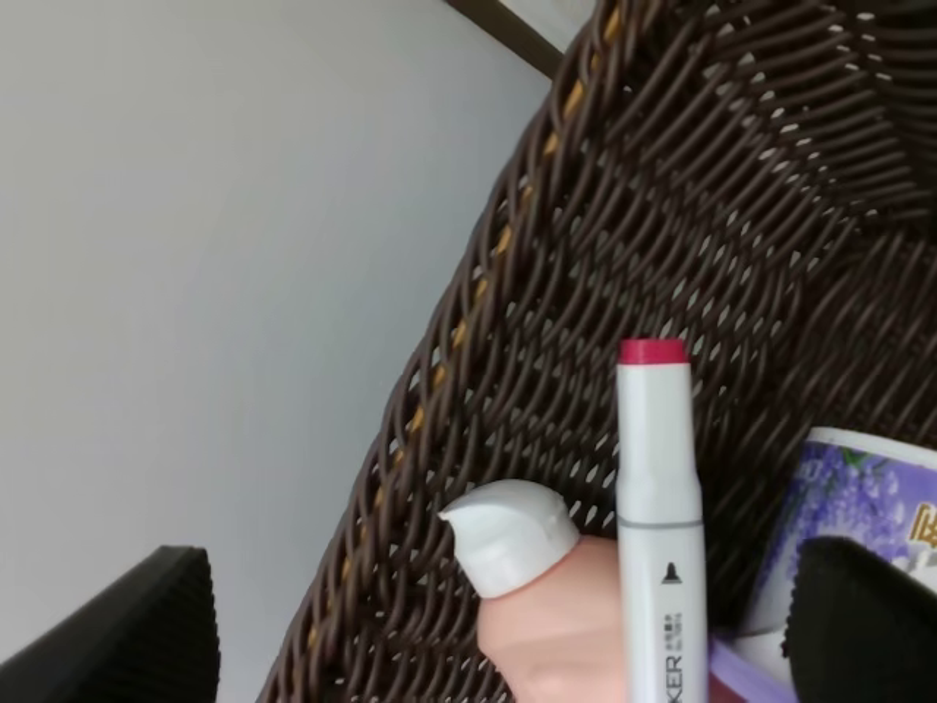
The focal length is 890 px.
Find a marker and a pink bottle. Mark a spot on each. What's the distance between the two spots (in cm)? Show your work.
Marker: at (661, 513), depth ~ 19.7 cm
Pink bottle: at (545, 615), depth ~ 21.9 cm
Offset in the image plane ~ 3.7 cm
Depth offset = 21.9 - 19.7 = 2.2 cm
Distance = sqrt(offset in the image plane**2 + depth offset**2) = sqrt(3.7**2 + 2.2**2) = 4.3 cm
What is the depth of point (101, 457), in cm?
28.2
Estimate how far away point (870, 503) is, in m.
0.180
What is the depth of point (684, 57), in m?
0.223
